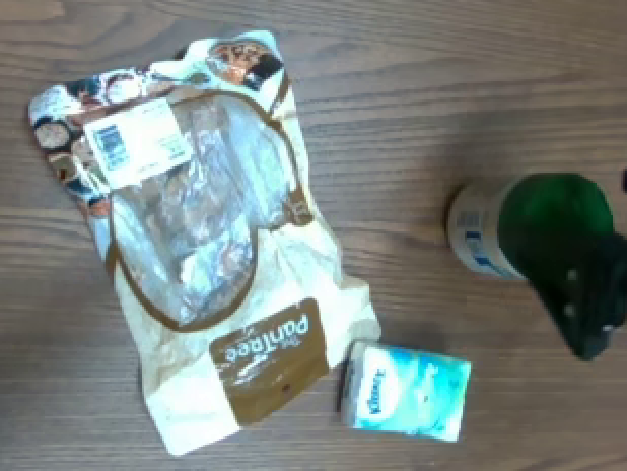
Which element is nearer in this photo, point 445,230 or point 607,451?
point 445,230

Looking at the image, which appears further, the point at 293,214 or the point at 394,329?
the point at 394,329

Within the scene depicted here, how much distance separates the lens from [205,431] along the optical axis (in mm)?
400

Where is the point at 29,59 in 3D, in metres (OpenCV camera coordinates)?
(-0.164, -0.101, 0.366)

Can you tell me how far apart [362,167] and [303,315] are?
109 mm

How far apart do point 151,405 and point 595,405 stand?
328 mm

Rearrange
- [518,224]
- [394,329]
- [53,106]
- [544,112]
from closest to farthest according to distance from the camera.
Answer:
1. [53,106]
2. [518,224]
3. [394,329]
4. [544,112]

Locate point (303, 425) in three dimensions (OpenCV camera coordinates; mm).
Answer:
(-7, 121, 430)

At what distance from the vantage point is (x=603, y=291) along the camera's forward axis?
305 mm

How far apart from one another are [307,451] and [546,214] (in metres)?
0.21

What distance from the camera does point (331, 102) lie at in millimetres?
430

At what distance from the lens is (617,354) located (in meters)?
0.51

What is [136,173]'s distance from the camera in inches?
14.27

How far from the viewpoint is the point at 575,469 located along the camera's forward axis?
50.3cm

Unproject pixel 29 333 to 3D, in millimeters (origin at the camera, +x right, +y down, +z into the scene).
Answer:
(-163, 56, 372)

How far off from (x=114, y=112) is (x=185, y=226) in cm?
7.5

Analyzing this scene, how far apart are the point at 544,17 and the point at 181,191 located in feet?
0.99

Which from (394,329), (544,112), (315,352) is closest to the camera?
(315,352)

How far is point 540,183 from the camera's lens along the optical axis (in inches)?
15.24

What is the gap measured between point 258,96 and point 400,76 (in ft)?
0.36

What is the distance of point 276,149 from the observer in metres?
0.40

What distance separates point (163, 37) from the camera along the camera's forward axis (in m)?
0.39

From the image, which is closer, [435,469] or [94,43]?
[94,43]
